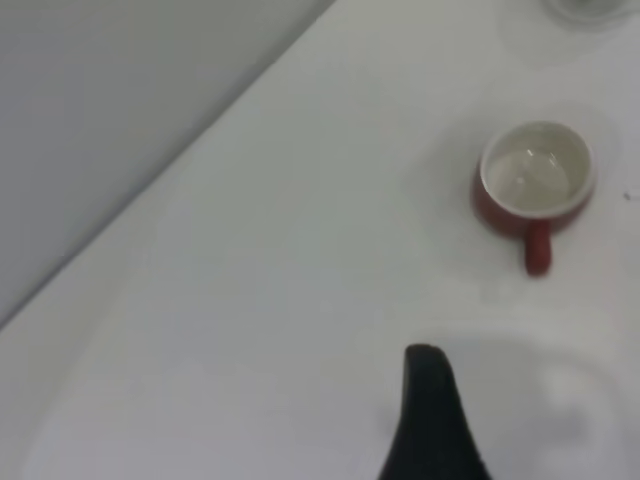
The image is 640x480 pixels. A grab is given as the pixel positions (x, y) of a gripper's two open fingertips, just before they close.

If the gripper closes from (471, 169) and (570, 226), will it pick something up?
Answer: Yes

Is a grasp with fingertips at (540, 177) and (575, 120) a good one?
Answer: Yes

